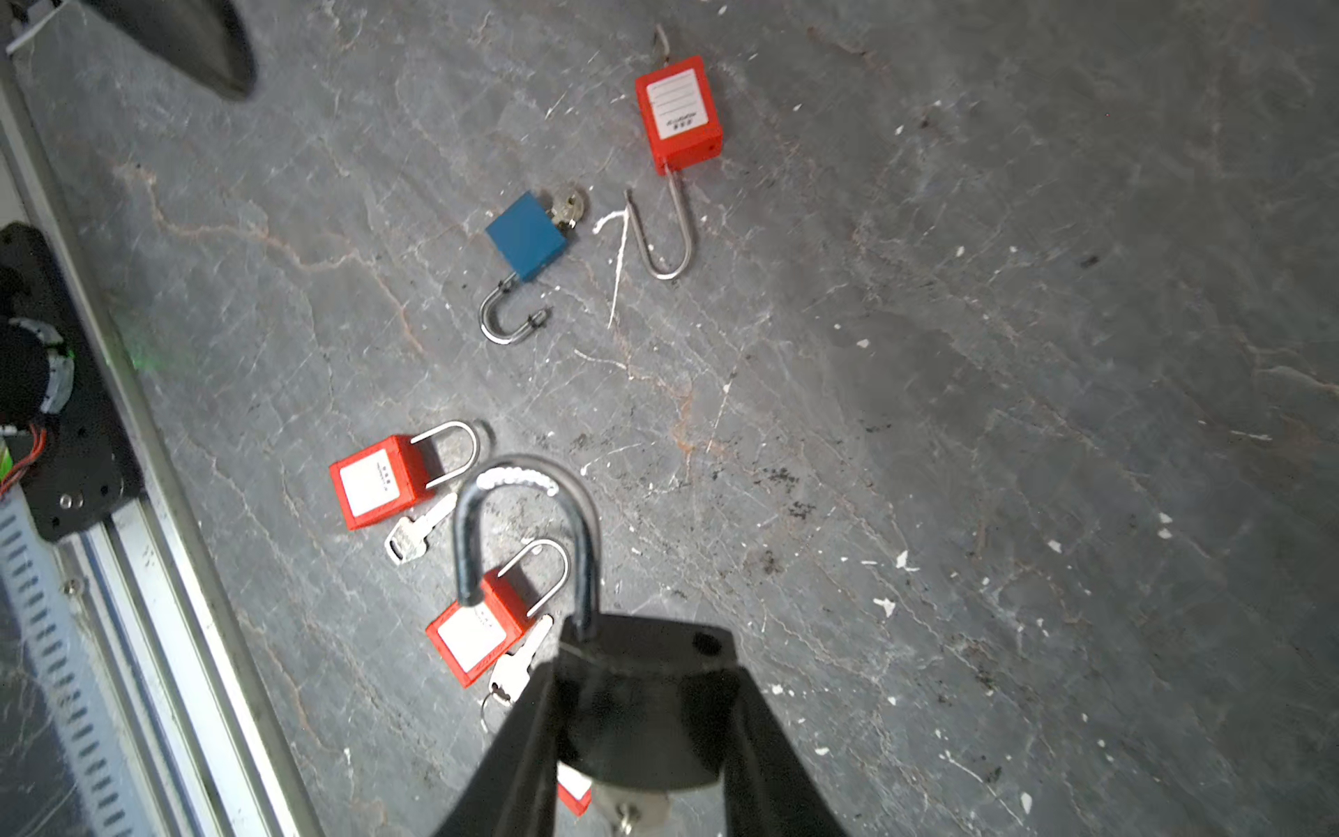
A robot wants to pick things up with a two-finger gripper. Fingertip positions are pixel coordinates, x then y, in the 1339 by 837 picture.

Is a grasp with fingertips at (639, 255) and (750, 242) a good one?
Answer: No

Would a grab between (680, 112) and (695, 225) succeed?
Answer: No

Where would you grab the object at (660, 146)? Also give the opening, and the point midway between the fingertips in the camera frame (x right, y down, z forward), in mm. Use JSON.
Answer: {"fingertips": [[639, 166], [729, 119]], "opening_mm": 58, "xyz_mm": [25, -150, 274]}

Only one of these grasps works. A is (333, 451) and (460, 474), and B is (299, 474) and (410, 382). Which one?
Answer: A

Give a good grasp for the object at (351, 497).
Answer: [[400, 419], [434, 518]]

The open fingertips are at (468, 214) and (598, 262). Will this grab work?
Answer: Yes

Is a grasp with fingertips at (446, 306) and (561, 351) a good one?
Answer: No

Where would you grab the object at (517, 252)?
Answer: [[474, 220], [591, 258]]

